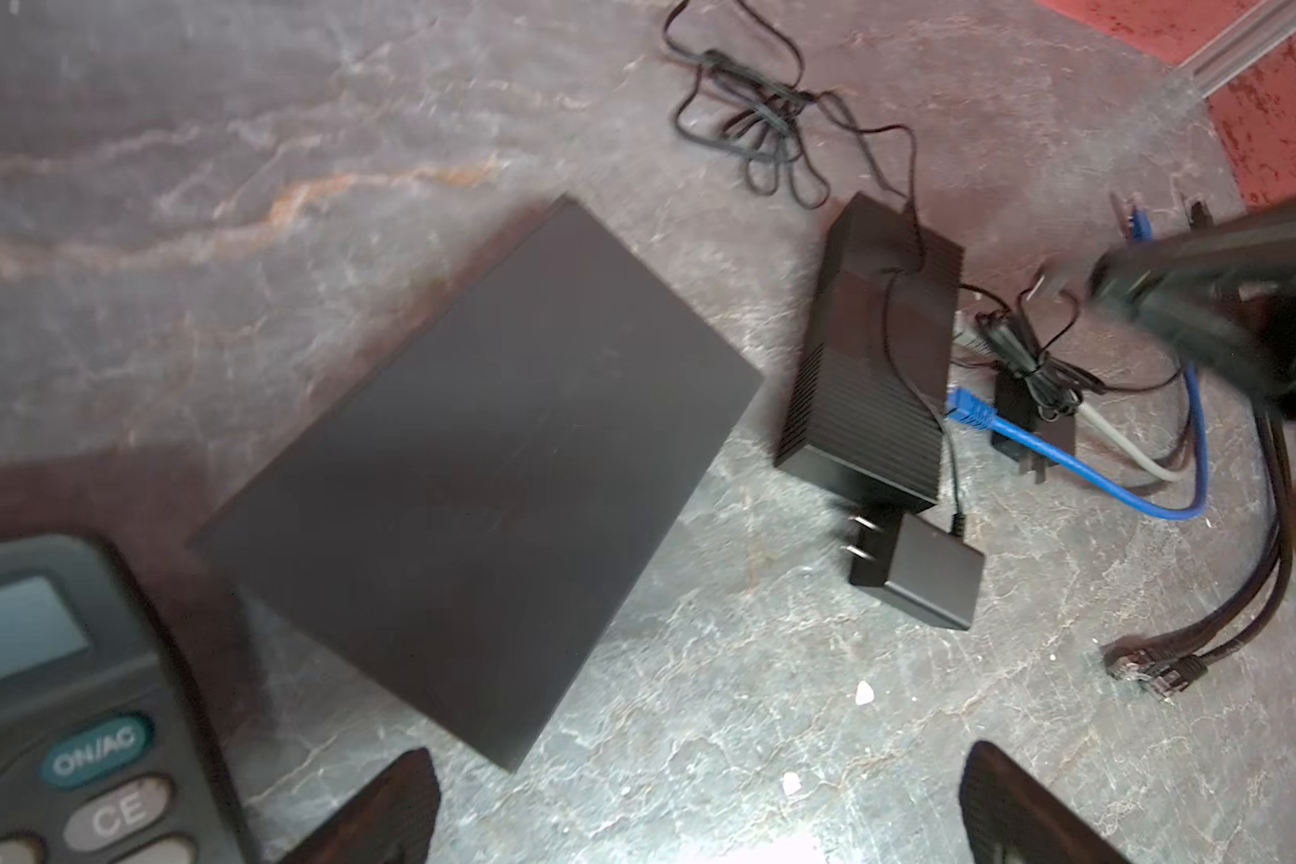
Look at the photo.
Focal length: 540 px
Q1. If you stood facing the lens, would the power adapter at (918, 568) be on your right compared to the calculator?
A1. no

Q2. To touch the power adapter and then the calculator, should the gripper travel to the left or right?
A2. left

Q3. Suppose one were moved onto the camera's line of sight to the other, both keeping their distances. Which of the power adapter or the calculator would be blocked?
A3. the power adapter

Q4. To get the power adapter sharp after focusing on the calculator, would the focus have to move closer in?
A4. no

